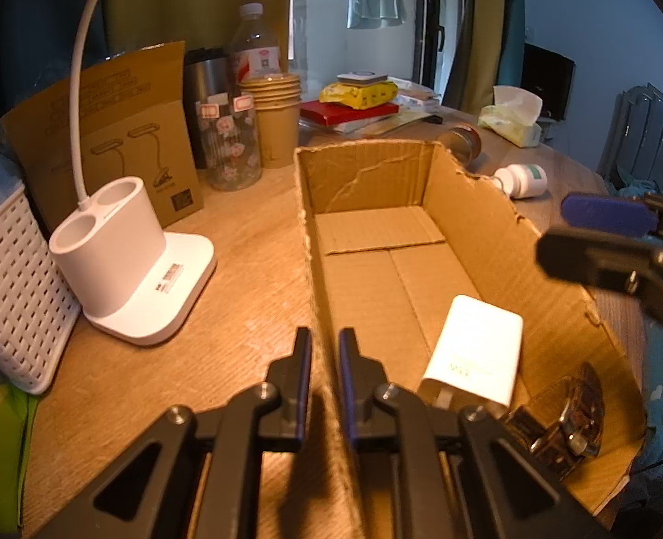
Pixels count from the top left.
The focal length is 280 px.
Input: Along the viewing direction, how far away is the point at (208, 118)?
A. 33.8 centimetres B. 73.5 centimetres C. 49.9 centimetres D. 23.0 centimetres
Output: D
Input: Check: the point at (277, 345) nearer than 30 centimetres to camera?
A. Yes B. No
Output: A
Input: Depth to the point at (121, 155), please.
A. 17.5 centimetres B. 32.1 centimetres C. 58.9 centimetres
Output: A
Input: For the log: distance between the point at (277, 345) and the point at (208, 118)?
A. 126.8 centimetres B. 71.0 centimetres C. 39.8 centimetres D. 22.3 centimetres
Output: D
Input: dist the point at (413, 273) to the point at (375, 90)?
A. 38.0 centimetres B. 20.2 centimetres C. 71.3 centimetres
Output: A
